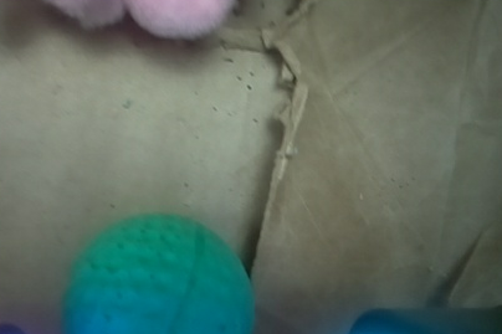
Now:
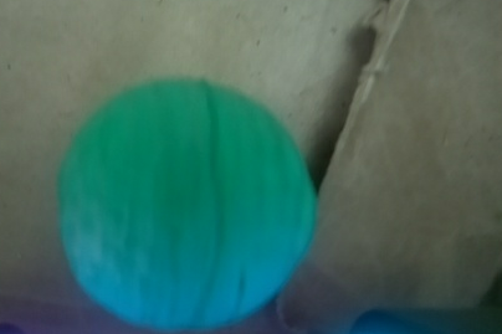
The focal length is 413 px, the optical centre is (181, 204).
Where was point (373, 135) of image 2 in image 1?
[297, 199]
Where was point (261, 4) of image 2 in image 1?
[195, 108]
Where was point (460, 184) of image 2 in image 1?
[379, 227]
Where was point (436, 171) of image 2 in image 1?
[356, 220]
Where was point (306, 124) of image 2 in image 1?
[244, 196]
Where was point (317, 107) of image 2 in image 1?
[251, 181]
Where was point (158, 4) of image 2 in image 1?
[113, 118]
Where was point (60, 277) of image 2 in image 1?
out of view
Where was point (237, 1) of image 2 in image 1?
[176, 108]
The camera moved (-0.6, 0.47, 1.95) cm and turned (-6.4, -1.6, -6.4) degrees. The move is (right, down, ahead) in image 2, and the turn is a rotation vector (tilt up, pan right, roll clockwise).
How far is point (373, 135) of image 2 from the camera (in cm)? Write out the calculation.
Match in image 1: (297, 199)
Lens distortion: small
With the camera's turn undone = (297, 199) rotated by (6.4, 1.6, 6.4) degrees = (313, 166)
Shift in x = 313 - 373 = -60 px
Pixels from centre = 313 - 181 = 132 px
Depth = (focal length · move right - pixels from centre · move ahead) / shift = (413 · (-0.6) - 132 · 1.95) / (-60) = (-247.8 - 257.4) / (-60) = -505.2 / (-60) = 8.4 cm
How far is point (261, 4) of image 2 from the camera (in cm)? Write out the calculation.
Match in image 1: (195, 108)
Lens distortion: small
With the camera's turn undone = (195, 108) rotated by (6.4, 1.6, 6.4) degrees = (221, 61)
Shift in y = 61 - 4 = 57 px
Pixels from centre = 61 - 204 = -143 px
Depth = (focal length · move down - pixels from centre · move ahead) / shift = (413 · 0.47 - (-143) · 1.95) / 57 = (194.11 - (-278.85)) / 57 = 472.96 / 57 = 8.3 cm
